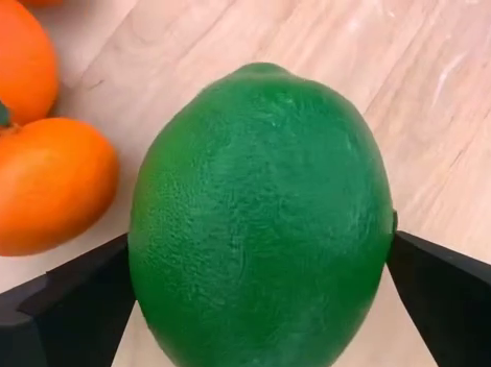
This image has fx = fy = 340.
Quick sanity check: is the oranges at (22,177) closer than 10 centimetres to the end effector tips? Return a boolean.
true

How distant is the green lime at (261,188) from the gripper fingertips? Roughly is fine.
Close to 4 centimetres.

